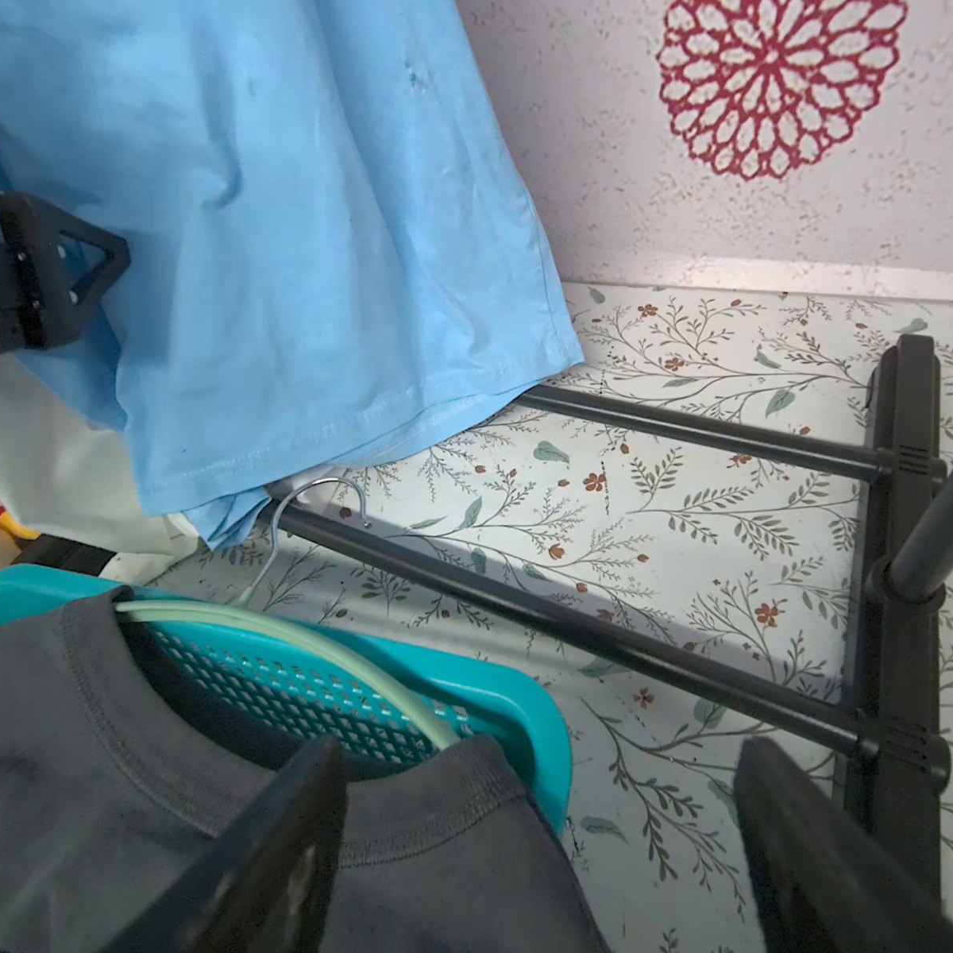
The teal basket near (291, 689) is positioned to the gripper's left.
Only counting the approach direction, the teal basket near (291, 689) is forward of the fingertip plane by 0.118 metres.
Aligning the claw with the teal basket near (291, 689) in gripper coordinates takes 0.121 metres left and 0.113 metres down.
